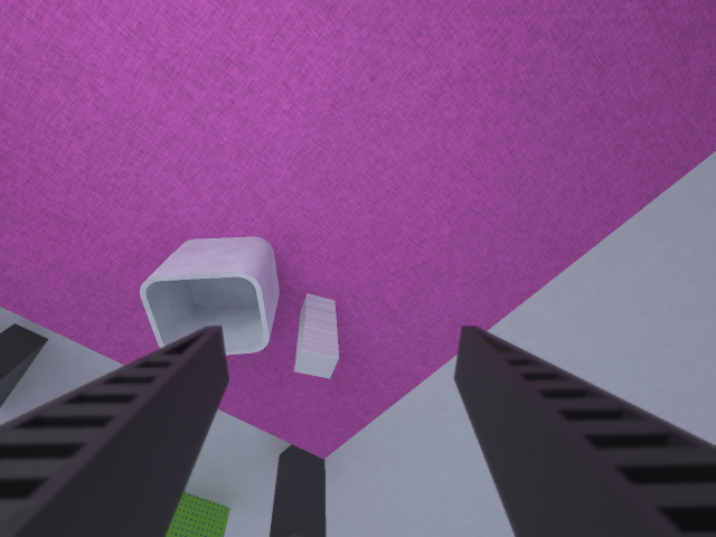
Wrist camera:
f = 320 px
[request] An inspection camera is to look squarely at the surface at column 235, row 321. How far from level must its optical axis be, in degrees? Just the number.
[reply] 0
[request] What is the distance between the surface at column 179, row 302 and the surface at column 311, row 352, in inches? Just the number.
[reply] 8.0
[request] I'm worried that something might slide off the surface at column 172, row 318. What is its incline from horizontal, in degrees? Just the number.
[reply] 90
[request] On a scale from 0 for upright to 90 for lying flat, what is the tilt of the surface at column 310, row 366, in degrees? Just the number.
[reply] 90
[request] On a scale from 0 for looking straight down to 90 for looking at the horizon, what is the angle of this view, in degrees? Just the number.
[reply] 27
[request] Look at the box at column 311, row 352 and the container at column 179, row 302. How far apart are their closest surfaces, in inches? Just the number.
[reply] 1.6
